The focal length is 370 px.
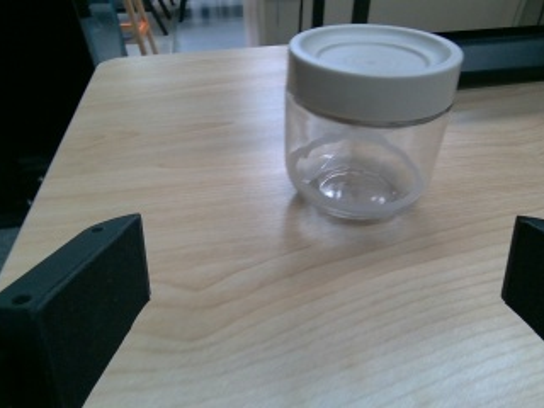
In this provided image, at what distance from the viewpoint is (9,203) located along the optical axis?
1.328 metres

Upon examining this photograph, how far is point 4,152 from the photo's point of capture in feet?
4.126

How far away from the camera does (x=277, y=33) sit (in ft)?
5.737

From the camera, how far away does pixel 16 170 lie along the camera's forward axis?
4.272ft

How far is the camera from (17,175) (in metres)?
1.309

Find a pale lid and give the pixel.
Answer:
(373, 56)

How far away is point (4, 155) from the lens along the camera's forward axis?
4.121 feet
